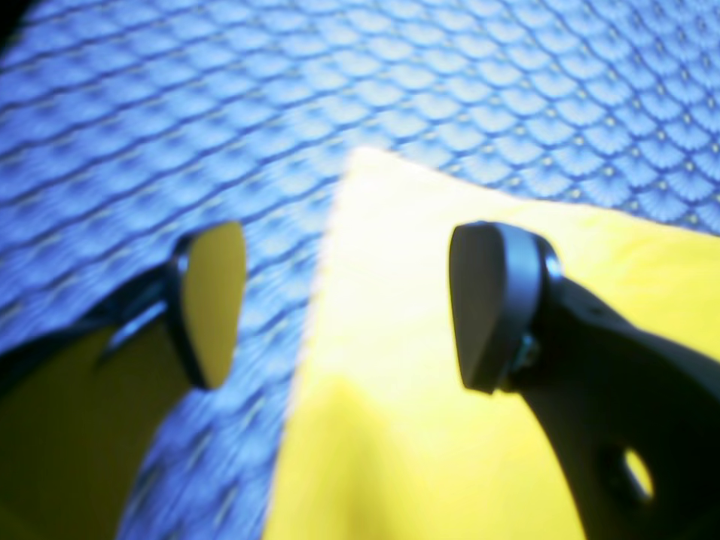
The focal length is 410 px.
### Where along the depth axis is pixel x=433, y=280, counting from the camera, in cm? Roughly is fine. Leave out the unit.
22

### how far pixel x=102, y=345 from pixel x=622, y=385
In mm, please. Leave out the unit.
84

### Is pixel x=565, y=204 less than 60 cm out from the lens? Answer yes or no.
yes

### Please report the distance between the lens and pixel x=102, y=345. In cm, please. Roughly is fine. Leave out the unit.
7

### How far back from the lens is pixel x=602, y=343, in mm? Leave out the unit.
68

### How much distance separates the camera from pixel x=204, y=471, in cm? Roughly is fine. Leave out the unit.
18

